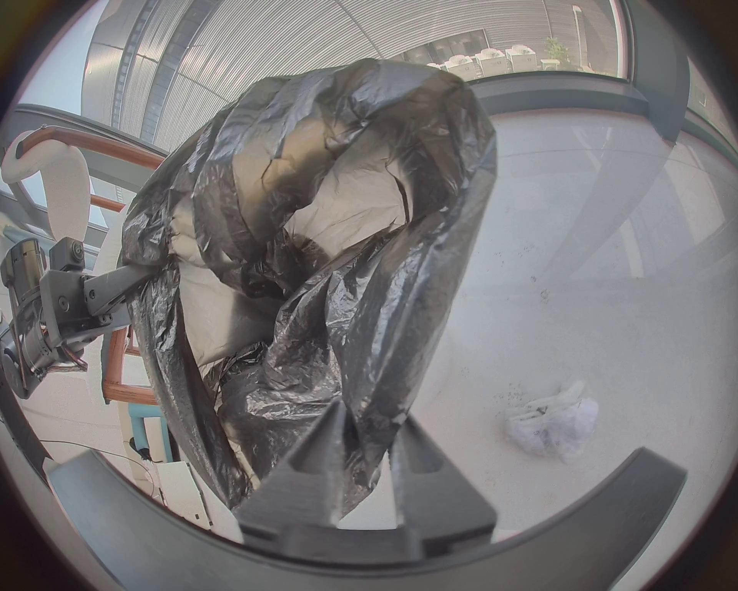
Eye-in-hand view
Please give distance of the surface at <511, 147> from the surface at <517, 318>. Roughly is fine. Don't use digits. thirty-three centimetres
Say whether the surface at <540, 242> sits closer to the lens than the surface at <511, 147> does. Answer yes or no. yes
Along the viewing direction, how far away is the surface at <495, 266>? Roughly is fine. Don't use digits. twenty-eight centimetres
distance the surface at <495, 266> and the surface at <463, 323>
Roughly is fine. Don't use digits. ten centimetres
